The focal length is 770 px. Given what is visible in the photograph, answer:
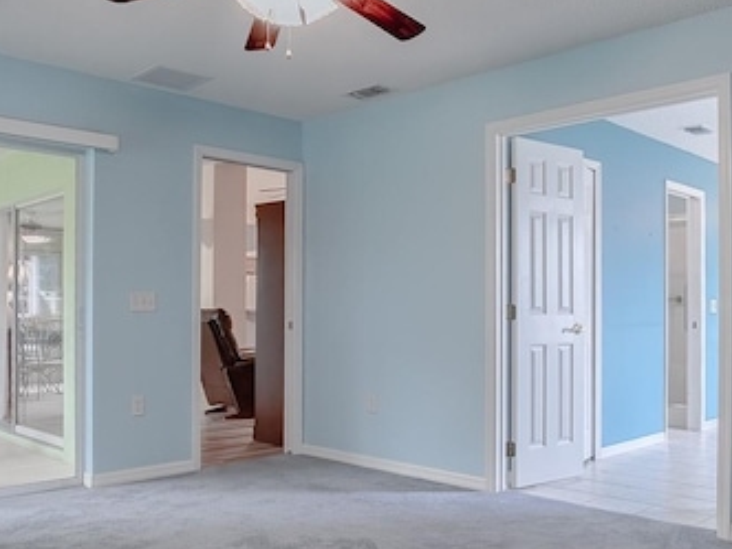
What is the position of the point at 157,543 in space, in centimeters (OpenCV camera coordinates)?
(-94, 122, 342)

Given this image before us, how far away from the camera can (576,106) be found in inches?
167

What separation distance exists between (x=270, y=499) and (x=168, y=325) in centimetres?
143

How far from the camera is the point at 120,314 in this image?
4818 mm

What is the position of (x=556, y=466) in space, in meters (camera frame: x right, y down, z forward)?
(1.21, 1.22, 4.79)

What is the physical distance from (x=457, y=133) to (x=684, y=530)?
2627mm

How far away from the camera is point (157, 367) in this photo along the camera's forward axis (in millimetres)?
4967

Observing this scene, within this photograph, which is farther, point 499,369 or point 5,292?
point 5,292

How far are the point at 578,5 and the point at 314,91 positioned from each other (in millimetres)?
1935

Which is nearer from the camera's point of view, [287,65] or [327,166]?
[287,65]

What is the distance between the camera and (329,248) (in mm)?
5654

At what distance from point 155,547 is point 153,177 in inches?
98.7

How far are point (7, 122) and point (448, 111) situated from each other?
2551 millimetres

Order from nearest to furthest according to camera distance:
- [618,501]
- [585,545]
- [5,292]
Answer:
[585,545] → [618,501] → [5,292]

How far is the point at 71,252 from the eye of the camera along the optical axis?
4.95m

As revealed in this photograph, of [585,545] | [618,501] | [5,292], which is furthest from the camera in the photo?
[5,292]

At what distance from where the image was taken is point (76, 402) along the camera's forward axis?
4.81 meters

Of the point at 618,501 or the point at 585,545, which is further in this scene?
the point at 618,501

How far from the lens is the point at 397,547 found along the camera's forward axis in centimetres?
335

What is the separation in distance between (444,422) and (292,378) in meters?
1.43

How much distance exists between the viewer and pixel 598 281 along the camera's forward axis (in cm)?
573

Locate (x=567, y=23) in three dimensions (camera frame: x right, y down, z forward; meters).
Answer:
(0.99, -1.22, 3.88)

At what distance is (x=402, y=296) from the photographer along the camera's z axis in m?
5.11
